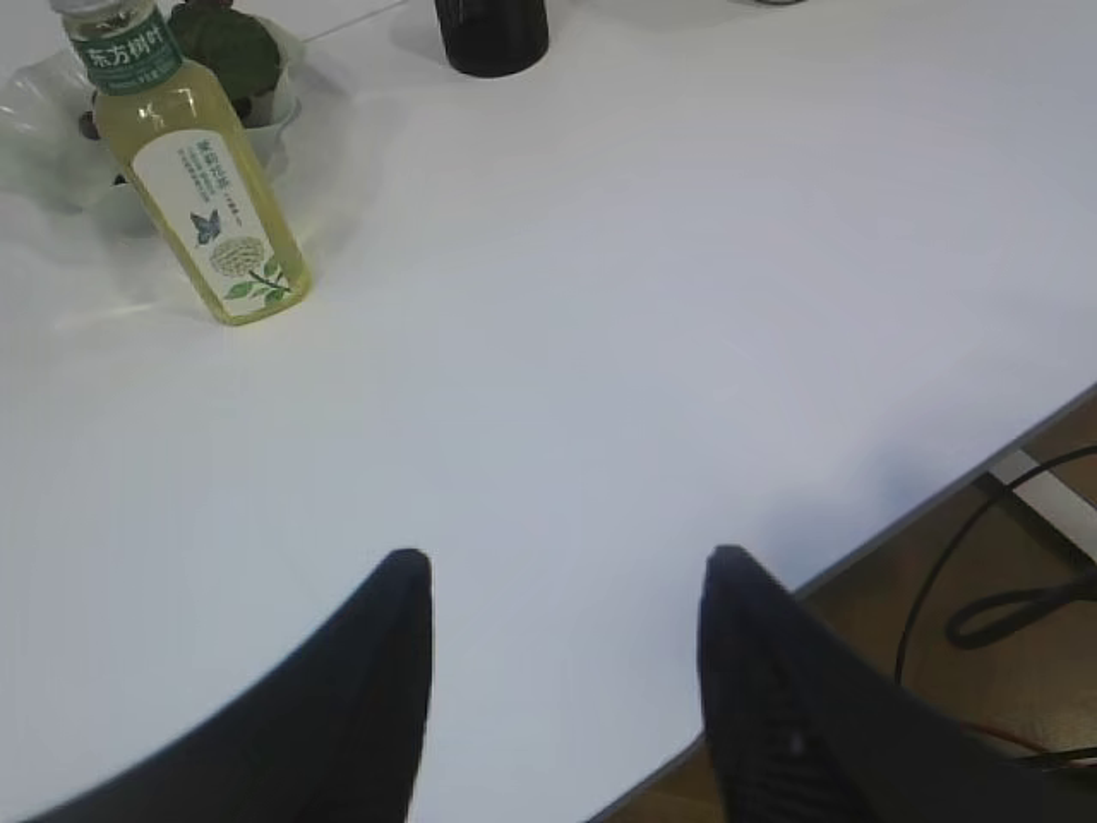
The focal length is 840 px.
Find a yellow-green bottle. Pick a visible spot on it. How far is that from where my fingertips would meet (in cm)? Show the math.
Where the fingertips would meet: at (565, 605), depth ≈ 12.0 cm
Yellow-green bottle: at (165, 119), depth ≈ 39.5 cm
Forward = object depth − fingertip depth = 39.5 − 12.0 = 27.5 cm
Right of the fingertips ≈ -18.1 cm
Down from the fingertips ≈ -15.5 cm
Distance = √(forward² + right² + down²) = √(27.5² + (-18.1)² + (-15.5)²) = 36.4 cm
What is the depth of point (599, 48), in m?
0.634
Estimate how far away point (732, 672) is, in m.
0.101
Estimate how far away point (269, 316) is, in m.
0.498
